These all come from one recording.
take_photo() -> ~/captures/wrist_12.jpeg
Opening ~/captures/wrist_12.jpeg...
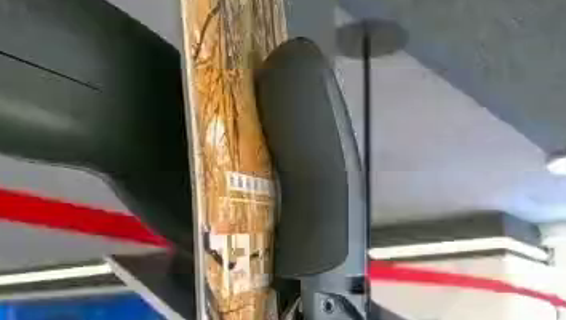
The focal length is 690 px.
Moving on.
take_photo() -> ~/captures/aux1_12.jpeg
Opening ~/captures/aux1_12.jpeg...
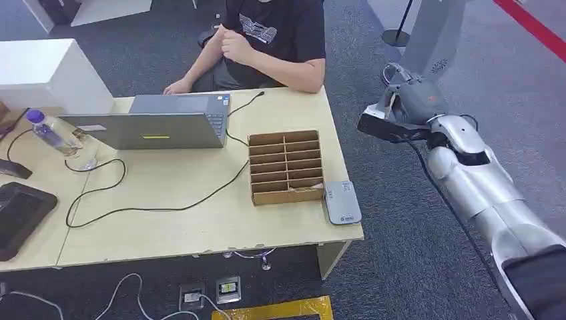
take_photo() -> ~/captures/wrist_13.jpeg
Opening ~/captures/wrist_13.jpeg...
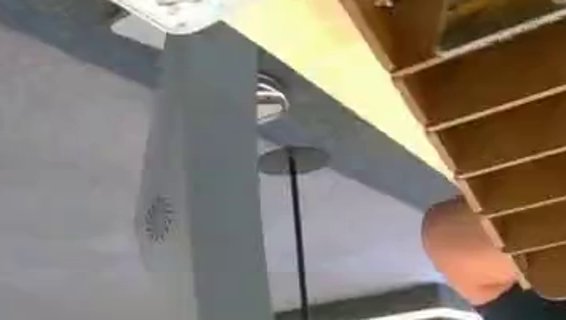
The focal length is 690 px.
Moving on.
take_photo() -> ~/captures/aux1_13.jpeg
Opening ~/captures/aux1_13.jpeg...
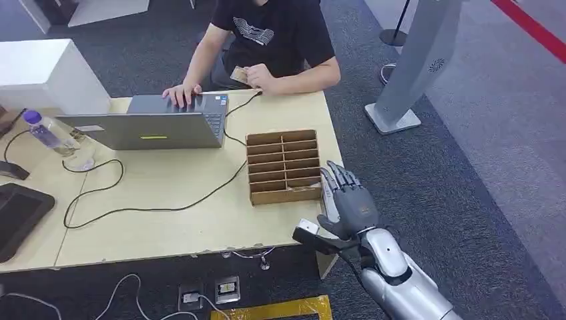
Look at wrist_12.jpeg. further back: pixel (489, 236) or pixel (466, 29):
Pixel (489, 236).
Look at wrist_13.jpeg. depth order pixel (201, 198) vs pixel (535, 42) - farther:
Pixel (201, 198).
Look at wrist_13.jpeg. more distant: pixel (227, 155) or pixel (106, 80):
Pixel (106, 80).
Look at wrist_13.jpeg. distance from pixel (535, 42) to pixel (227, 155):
1.25 meters.
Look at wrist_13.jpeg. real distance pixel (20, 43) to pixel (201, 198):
0.69 meters.
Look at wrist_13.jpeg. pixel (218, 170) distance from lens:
1.42 meters.
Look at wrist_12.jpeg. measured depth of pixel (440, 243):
5.08 meters.
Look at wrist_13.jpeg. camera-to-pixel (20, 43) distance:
1.71 meters.
